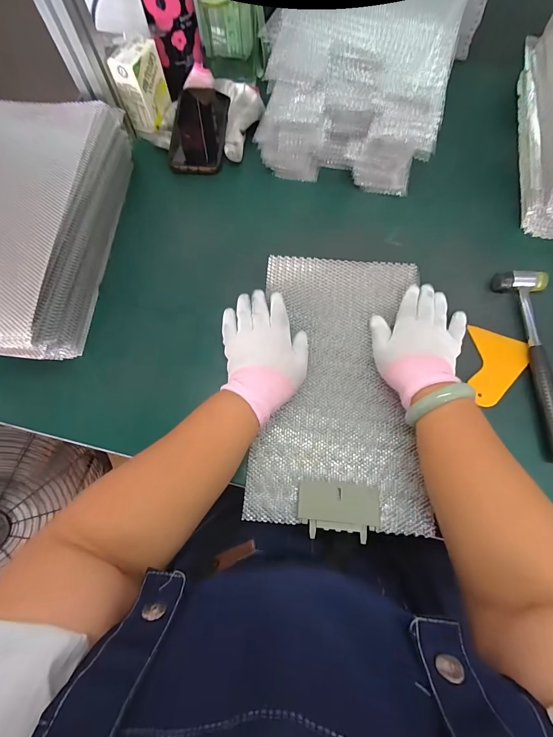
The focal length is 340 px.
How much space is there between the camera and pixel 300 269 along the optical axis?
0.461 m

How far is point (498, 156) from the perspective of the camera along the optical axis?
53.8cm

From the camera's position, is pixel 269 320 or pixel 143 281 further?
pixel 143 281

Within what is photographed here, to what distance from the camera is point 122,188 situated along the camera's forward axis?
0.505m

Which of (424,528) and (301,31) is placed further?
(301,31)

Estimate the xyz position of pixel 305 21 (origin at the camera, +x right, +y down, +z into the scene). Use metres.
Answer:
(0.035, -0.421, 0.412)

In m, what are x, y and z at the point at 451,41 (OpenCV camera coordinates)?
(0.204, -0.380, 0.394)

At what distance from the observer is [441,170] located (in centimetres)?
54.2

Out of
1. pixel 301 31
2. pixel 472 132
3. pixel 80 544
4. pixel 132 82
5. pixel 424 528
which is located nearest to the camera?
pixel 80 544

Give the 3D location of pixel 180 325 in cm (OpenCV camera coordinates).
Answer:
(-13.3, -5.9, 46.9)

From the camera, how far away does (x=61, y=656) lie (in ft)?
0.586

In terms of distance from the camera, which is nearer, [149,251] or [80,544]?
[80,544]

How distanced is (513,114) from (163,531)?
0.794 metres

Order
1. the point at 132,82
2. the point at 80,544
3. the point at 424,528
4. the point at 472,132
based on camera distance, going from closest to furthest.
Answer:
the point at 80,544 < the point at 424,528 < the point at 132,82 < the point at 472,132

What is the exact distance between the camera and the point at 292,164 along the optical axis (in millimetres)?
513

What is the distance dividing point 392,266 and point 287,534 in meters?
0.372

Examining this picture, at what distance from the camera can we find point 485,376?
1.339 feet

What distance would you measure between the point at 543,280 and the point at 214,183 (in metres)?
0.492

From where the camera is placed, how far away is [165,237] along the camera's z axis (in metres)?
0.515

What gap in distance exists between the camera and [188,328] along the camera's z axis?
0.470m

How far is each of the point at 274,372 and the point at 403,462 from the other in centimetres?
17.5

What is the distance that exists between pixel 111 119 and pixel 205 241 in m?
0.191

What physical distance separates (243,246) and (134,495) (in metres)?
0.409
